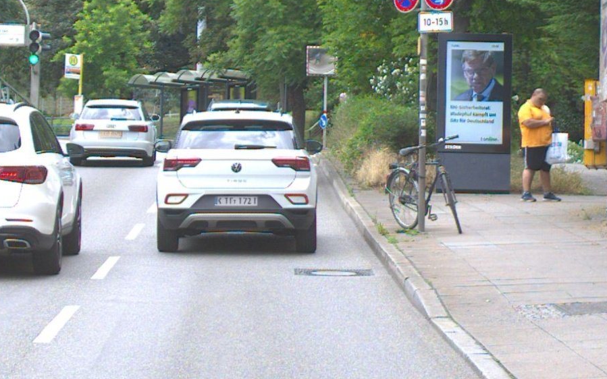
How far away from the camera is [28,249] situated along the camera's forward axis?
2080 cm

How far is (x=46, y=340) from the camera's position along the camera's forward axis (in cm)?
1585

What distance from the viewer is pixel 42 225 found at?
68.2ft

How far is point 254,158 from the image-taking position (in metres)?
24.4

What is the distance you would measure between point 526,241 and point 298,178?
2.52m

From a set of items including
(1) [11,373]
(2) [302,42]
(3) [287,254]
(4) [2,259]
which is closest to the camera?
(1) [11,373]

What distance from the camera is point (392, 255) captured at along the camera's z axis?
25.3 m

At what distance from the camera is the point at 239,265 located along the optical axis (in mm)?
23569

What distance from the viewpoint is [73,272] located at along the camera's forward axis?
70.3 ft

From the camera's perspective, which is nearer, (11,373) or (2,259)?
(11,373)

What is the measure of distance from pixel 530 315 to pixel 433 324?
30.0 inches

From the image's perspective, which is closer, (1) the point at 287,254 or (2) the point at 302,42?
(1) the point at 287,254

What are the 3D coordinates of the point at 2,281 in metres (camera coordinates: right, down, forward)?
(-2.77, 0.85, 21.28)

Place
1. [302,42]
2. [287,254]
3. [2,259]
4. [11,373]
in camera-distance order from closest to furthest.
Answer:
1. [11,373]
2. [2,259]
3. [287,254]
4. [302,42]

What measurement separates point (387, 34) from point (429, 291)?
3640cm

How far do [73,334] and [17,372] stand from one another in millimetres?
2582

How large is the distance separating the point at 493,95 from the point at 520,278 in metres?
17.9

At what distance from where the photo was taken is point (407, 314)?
1840cm

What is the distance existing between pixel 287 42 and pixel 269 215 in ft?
172

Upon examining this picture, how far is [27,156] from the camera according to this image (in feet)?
68.3

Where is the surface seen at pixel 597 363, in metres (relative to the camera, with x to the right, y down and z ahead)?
(1.78, 1.05, 14.08)

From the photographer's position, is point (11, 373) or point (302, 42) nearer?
point (11, 373)

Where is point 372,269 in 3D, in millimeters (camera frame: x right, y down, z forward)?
(694, 802, 23353)
